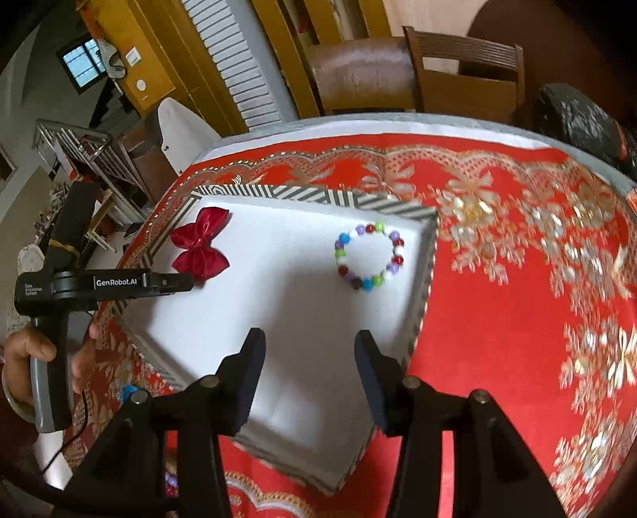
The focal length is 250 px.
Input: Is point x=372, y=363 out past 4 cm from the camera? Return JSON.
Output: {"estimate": true}
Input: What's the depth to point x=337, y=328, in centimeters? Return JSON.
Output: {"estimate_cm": 19.1}
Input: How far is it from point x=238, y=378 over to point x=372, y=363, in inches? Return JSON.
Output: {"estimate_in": 2.1}
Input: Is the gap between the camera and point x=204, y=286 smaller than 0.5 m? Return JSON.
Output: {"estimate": true}
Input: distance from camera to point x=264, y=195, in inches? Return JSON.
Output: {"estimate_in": 11.0}
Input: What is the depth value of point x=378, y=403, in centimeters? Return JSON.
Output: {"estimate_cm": 8.1}
